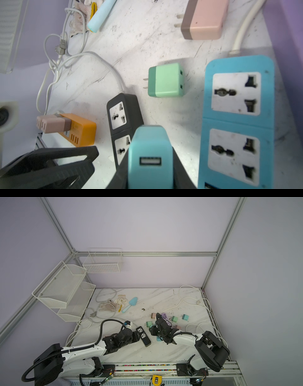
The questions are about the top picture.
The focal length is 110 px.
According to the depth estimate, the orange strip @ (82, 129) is twenty-three centimetres from the camera.
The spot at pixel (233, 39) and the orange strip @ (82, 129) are thirty centimetres apart.
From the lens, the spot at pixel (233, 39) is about thirteen centimetres away.
